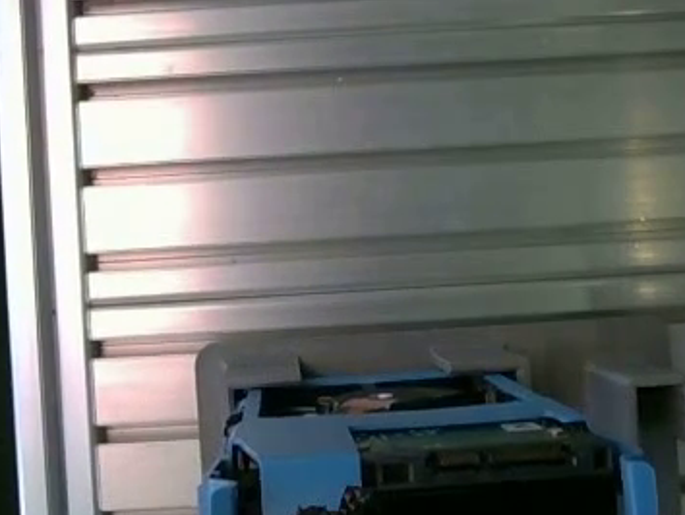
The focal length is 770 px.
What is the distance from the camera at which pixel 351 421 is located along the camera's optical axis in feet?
0.780

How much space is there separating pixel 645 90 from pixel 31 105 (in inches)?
11.27

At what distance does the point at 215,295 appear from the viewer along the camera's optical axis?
352 millimetres

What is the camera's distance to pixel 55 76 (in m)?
0.344

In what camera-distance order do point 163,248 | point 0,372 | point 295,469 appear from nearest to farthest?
point 295,469
point 163,248
point 0,372

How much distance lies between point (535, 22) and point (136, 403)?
25.6 cm

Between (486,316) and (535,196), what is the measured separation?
6.0 centimetres

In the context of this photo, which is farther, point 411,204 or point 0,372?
point 0,372

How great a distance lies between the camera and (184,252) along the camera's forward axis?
35.0cm

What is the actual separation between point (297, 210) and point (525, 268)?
0.358ft

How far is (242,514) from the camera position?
19.7 cm

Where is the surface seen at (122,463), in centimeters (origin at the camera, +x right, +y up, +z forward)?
(-10.2, -9.5, 34.8)

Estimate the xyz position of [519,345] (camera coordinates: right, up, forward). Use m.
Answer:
(0.080, -0.040, 0.357)

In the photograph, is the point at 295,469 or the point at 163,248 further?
the point at 163,248

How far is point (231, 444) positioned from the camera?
0.733 ft

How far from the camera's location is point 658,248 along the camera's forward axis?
0.367 m

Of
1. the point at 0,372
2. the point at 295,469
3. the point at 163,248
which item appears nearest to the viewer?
the point at 295,469

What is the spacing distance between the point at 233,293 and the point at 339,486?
6.59 inches

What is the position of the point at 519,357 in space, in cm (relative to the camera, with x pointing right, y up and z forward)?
(7.3, -4.1, 32.7)

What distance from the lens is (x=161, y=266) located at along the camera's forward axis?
1.147 ft

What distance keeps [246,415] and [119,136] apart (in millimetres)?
157

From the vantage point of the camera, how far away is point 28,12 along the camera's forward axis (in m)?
0.344

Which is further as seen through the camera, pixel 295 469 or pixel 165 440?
pixel 165 440
